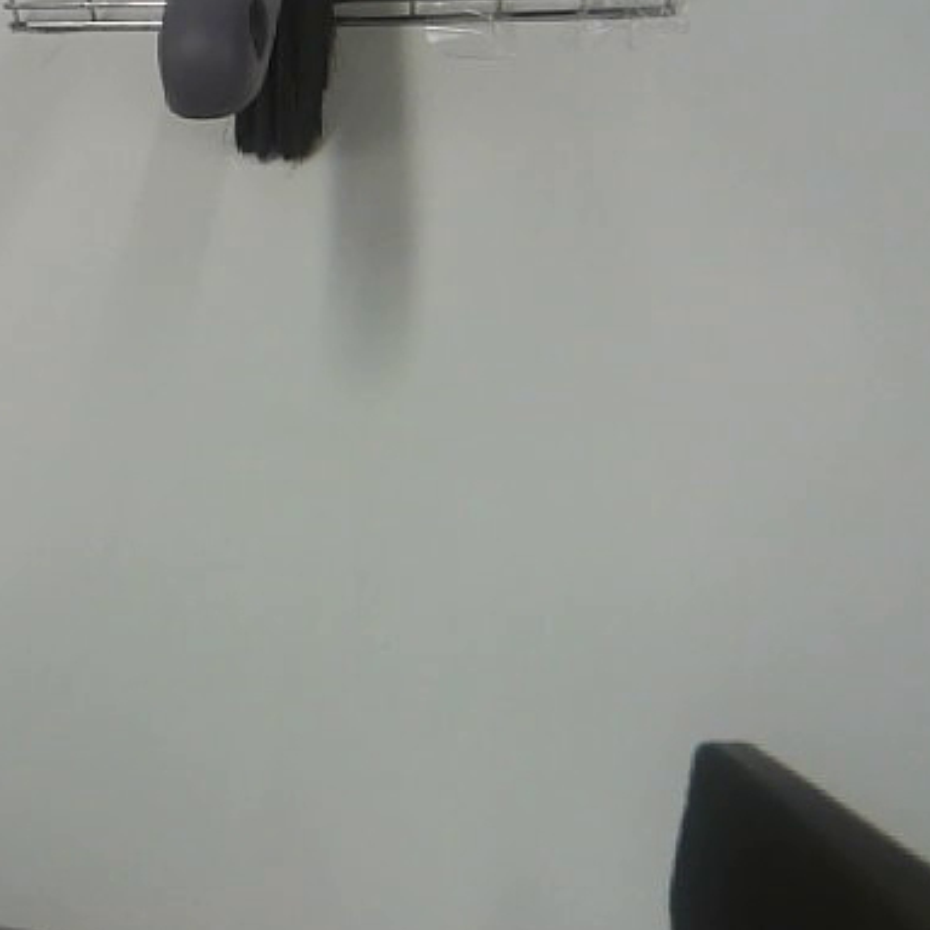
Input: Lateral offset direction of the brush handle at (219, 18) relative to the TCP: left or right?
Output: Left, no doubt.
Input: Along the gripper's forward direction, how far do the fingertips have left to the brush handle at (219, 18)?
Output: I'd say 10.3 in.
